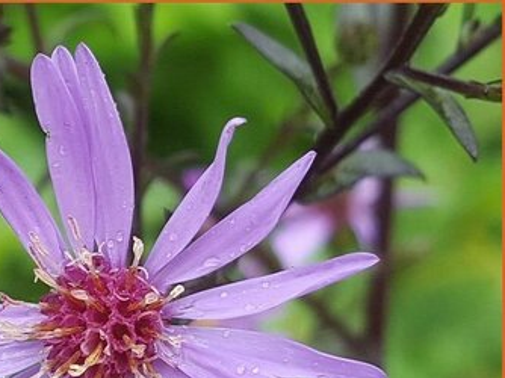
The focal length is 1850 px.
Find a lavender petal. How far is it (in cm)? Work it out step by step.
Position in the image: (108, 161)
Opposite edges: (83, 44), (123, 263)
Apparent span = √((123 − 83)² + (263 − 44)²) = 223 px
True span ≈ 1.4 cm
Distance = focal length × true span / apparent span = 1850 × 1.4 / 223 = 11.6 cm
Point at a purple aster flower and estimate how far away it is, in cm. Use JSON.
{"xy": [103, 336], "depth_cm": 12.4}
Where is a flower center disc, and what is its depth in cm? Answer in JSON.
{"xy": [102, 327], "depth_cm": 12.3}
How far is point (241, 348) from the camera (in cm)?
11.5
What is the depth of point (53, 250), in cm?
12.2
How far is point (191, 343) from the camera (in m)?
0.119
